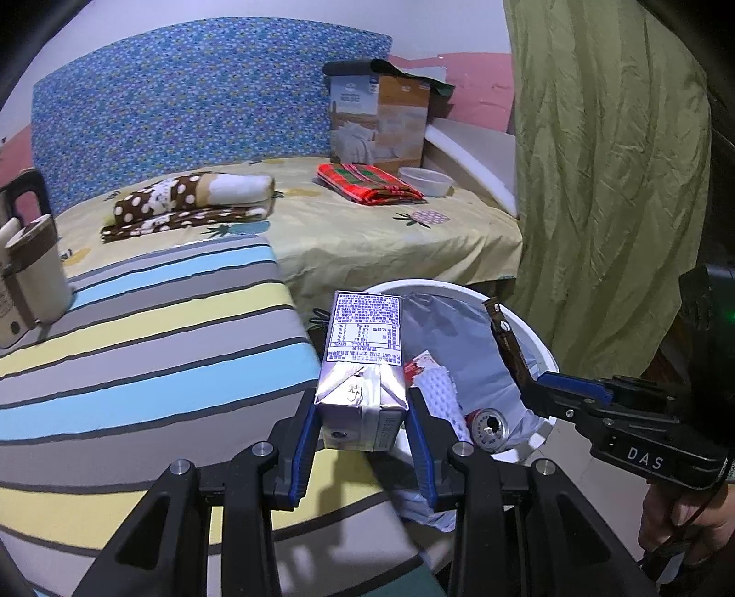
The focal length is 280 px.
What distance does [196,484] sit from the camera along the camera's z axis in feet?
0.200

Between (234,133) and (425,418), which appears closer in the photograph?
(425,418)

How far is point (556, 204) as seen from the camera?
28.81 inches

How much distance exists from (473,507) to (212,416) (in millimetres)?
193

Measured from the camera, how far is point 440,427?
0.294 ft

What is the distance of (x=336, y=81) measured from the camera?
3.206 ft

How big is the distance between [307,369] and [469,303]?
0.226m

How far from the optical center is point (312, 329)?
24.98 inches

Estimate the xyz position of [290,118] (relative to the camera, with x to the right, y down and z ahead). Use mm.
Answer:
(-369, -1010, 1106)

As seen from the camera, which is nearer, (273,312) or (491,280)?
(273,312)

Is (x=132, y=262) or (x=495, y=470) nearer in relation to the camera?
(x=495, y=470)

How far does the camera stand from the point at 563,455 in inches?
27.06

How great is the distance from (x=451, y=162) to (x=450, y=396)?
3.861 ft

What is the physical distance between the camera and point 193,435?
0.548ft

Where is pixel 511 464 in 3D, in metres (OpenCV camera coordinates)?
(0.046, 0.045, 0.072)

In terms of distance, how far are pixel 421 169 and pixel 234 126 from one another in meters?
0.909

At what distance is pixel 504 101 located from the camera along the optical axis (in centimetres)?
79.1
